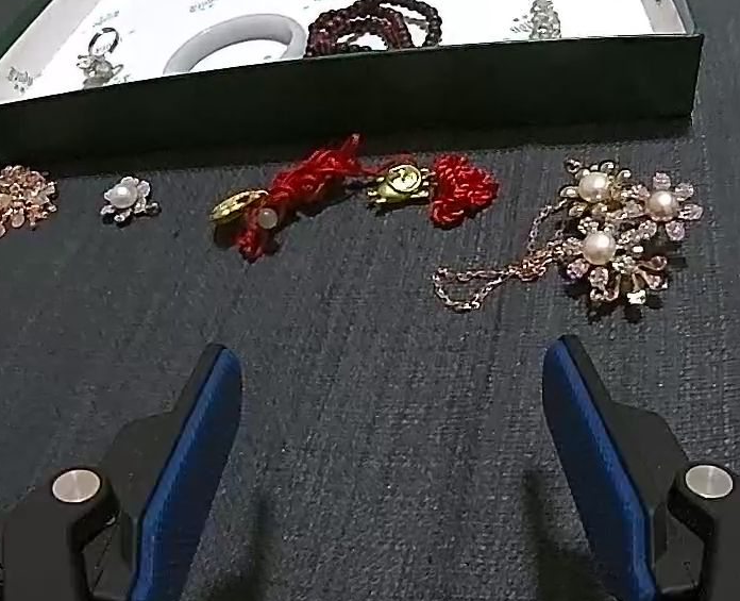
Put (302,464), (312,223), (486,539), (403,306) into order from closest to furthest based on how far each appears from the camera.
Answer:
(486,539) → (302,464) → (403,306) → (312,223)

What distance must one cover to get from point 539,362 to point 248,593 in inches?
3.62

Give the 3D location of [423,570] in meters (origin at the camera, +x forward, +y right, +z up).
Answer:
(0.138, 0.011, -0.061)

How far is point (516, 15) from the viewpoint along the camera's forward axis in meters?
0.26

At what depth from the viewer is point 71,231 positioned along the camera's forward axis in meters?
0.23

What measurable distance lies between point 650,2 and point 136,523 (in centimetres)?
26.3

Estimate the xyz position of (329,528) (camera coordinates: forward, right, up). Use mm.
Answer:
(149, -10, -54)

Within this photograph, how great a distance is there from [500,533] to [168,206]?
0.16 meters

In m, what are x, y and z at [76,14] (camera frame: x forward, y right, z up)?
(0.346, -0.185, 0.170)

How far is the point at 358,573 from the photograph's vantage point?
0.14m

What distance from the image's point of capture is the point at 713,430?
140 mm

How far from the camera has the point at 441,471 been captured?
152 millimetres

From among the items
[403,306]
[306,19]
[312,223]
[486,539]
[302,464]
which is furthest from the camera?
[306,19]

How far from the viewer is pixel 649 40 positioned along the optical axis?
0.581 ft

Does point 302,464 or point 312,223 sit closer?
point 302,464

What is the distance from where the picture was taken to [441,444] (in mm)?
156

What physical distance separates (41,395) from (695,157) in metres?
0.22

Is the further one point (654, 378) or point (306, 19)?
point (306, 19)

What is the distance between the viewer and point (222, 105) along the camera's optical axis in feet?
0.73

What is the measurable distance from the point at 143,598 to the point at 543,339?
0.12 m

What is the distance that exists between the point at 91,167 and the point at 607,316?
0.21 m

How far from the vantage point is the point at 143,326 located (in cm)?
19.7
